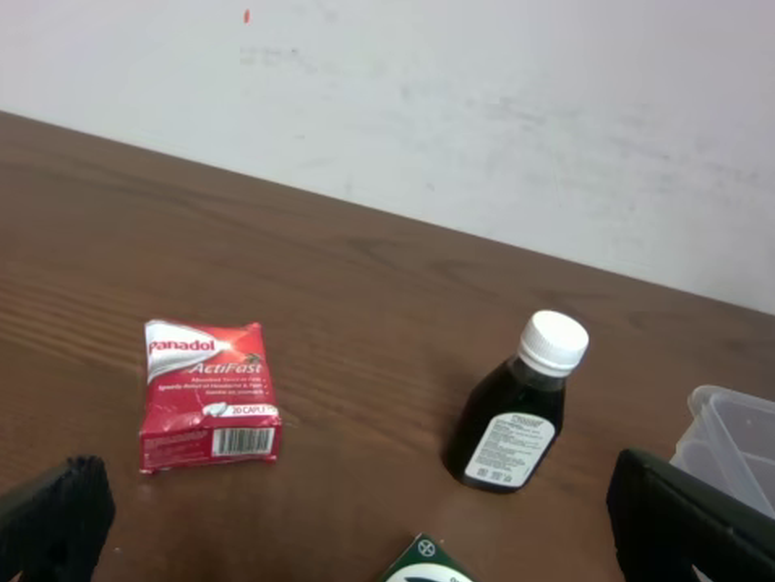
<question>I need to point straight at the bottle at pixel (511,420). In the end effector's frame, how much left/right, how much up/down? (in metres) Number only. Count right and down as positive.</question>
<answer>[0.086, 0.110]</answer>
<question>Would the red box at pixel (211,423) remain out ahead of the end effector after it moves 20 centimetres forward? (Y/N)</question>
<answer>N</answer>
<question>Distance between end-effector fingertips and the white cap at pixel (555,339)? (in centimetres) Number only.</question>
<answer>19.0</answer>
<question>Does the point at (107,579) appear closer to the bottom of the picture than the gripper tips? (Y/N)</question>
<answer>Y</answer>
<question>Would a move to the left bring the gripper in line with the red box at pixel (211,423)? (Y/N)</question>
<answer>Y</answer>
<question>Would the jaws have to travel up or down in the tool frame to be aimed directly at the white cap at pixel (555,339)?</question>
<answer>down</answer>
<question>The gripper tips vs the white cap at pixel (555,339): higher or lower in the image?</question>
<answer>lower</answer>
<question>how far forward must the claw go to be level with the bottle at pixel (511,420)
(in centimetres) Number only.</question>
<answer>14.8</answer>
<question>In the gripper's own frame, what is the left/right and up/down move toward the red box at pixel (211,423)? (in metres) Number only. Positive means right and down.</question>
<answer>[-0.068, 0.104]</answer>
